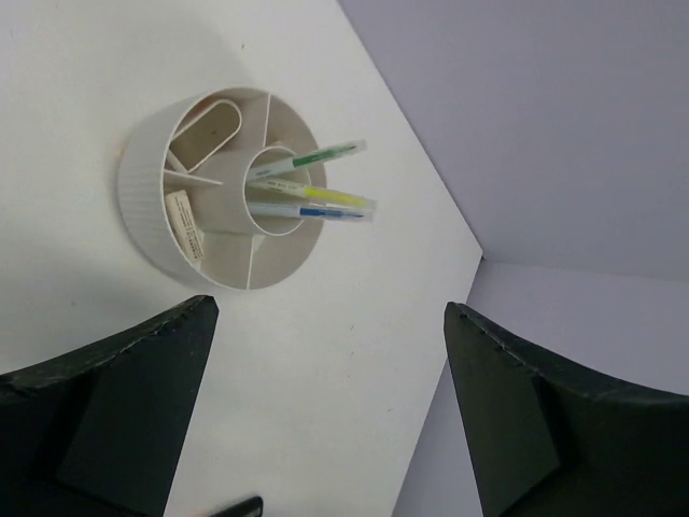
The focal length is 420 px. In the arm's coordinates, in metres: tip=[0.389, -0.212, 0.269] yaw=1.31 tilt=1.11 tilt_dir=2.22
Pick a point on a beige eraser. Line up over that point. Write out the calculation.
Beige eraser: pixel (180, 214)
Where the gripper would land: (72, 263)
Error right in the image ≈ 0.051 m
Error up in the image ≈ 0.035 m
Image right, in the arm's axes = (cos(yaw), sin(yaw)) = (cos(1.31), sin(1.31)) = (0.258, 0.966)
Image up, in the arm's axes = (-sin(yaw), cos(yaw)) = (-0.966, 0.258)
Move = error right × image right + error up × image up = 0.051 × (0.258, 0.966) + 0.035 × (-0.966, 0.258) = (-0.021, 0.058) m
Target = tip + move = (0.389, -0.212) + (-0.021, 0.058) = (0.368, -0.154) m
Distance to move = √((-0.021)² + 0.058²) = 0.062 m
Lined up to begin with (within 0.02 m)? 0.062 ≥ 0.02, so no
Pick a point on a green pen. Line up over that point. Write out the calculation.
Green pen: pixel (328, 153)
Where the gripper would land: (72, 263)
Error right in the image ≈ 0.111 m
Error up in the image ≈ 0.078 m
Image right, in the arm's axes = (cos(yaw), sin(yaw)) = (cos(1.31), sin(1.31)) = (0.258, 0.966)
Image up, in the arm's axes = (-sin(yaw), cos(yaw)) = (-0.966, 0.258)
Move = error right × image right + error up × image up = 0.111 × (0.258, 0.966) + 0.078 × (-0.966, 0.258) = (-0.047, 0.127) m
Target = tip + move = (0.389, -0.212) + (-0.047, 0.127) = (0.342, -0.085) m
Distance to move = √((-0.047)² + 0.127²) = 0.135 m
Lined up to begin with (within 0.02 m)? 0.135 ≥ 0.02, so no
